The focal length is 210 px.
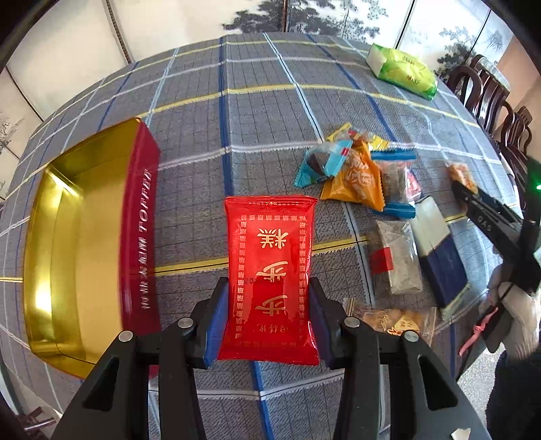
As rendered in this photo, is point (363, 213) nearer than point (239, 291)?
No

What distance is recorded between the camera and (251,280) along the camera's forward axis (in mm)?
104

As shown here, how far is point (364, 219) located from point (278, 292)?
0.12 m

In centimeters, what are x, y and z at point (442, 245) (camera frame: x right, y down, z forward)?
(17.1, 1.5, 15.3)

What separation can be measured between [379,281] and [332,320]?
9.2 cm

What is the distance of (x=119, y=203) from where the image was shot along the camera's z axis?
17.6cm

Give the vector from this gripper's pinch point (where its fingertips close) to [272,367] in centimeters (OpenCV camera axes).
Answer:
(0.3, 6.8, 0.2)

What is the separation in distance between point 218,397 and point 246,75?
0.38m

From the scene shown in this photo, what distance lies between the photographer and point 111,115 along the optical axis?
0.23 meters

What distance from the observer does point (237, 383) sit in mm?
128

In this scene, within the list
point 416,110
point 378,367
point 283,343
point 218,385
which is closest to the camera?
point 378,367

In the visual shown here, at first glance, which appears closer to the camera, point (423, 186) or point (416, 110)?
point (423, 186)

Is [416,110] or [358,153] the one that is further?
[416,110]

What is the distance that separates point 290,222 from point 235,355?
7.8 centimetres

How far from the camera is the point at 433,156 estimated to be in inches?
8.19

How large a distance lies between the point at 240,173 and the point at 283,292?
0.12 m

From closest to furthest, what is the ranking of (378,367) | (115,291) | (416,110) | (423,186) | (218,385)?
(378,367)
(218,385)
(115,291)
(423,186)
(416,110)

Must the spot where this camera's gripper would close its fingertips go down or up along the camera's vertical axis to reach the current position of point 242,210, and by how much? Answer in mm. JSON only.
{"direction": "up", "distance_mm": 46}

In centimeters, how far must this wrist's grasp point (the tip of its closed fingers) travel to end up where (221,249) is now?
5.3

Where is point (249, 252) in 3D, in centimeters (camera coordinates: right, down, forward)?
(-1.0, 1.1, 10.6)

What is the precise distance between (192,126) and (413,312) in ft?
0.96

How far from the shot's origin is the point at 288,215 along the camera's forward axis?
0.11 meters

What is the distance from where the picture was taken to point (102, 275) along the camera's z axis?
152mm

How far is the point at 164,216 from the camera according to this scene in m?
0.17

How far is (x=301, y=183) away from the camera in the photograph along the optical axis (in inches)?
7.17

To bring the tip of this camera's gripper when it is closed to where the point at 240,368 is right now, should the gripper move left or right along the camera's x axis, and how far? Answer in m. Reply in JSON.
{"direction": "left", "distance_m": 0.022}

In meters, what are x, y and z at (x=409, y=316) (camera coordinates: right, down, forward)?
(0.114, 0.070, 0.131)
